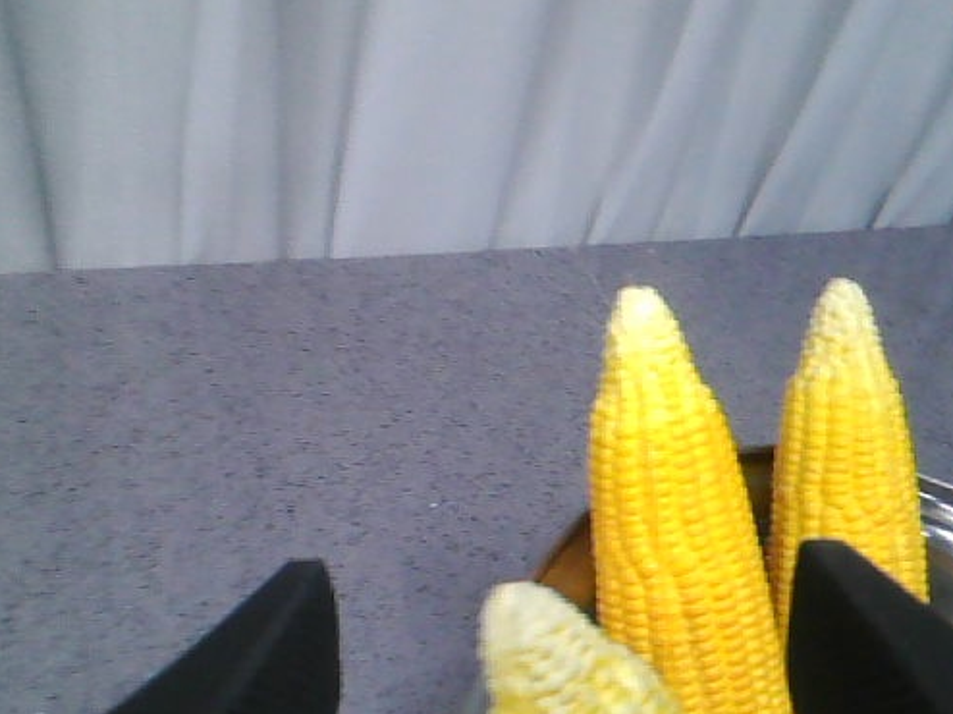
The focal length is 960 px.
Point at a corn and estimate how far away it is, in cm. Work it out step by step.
Position in the image: (678, 549)
Edge pixels: (598, 601), (762, 566)
Size in pixels = sqrt((762 - 598)**2 + (601 - 566)**2) = 168 px
Physical size ~ 4.7 cm
Distance = focal length * physical size / size in pixels = 960 * 4.7 / 168 = 26.9 cm
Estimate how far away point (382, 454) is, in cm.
47.8
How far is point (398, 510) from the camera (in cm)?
45.3
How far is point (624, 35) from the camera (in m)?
0.575
